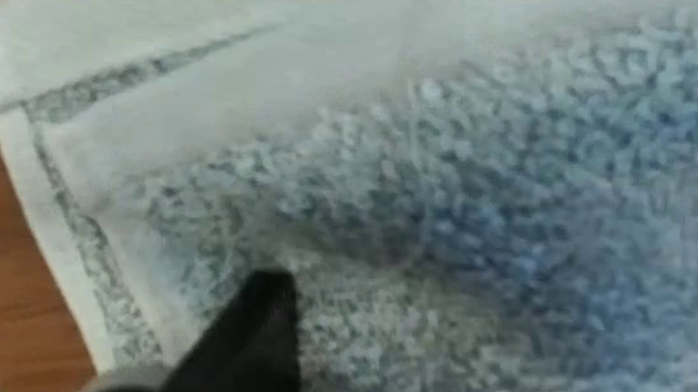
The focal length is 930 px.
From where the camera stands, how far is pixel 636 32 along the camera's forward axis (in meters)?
0.14

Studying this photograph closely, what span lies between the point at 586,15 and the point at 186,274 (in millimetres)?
79

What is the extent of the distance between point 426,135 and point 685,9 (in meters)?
0.04

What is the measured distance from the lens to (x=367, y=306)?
0.16 metres

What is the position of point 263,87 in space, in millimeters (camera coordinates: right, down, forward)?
(-14, -18, 151)

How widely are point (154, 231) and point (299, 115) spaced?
0.03 metres

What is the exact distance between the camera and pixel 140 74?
0.510 feet

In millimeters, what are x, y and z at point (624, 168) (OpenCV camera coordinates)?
(44, -4, 147)

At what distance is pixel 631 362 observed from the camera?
15.8cm

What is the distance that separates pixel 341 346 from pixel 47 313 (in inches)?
2.13

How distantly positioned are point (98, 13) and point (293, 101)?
36mm

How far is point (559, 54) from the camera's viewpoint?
141mm

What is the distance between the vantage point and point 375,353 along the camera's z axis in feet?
0.54

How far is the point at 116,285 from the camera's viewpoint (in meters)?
0.17

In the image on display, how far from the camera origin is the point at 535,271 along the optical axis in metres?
0.15

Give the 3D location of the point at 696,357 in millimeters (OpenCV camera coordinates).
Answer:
(59, 27, 157)

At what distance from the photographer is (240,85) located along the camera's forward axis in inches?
5.98
